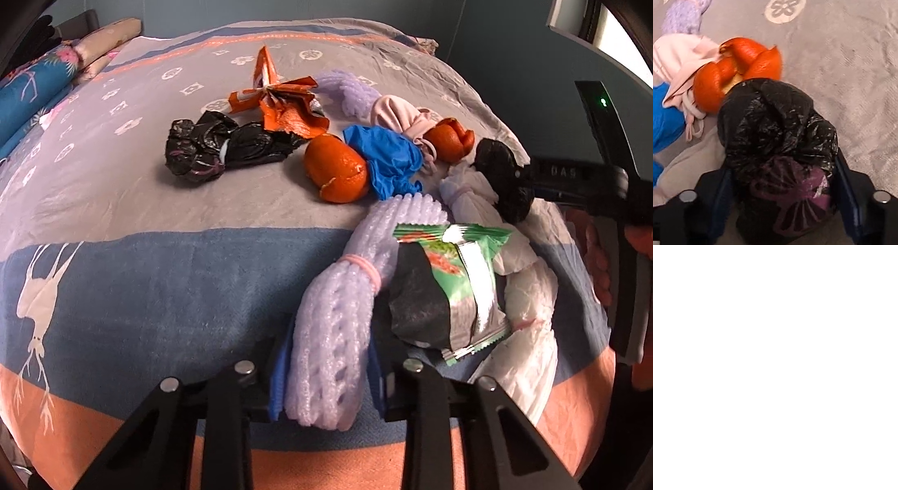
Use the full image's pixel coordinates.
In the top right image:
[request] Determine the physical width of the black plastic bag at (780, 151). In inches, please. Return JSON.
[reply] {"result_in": 2.0}
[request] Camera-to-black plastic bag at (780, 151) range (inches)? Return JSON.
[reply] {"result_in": 3.8}
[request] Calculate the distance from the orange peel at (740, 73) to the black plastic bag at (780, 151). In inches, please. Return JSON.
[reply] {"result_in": 3.0}
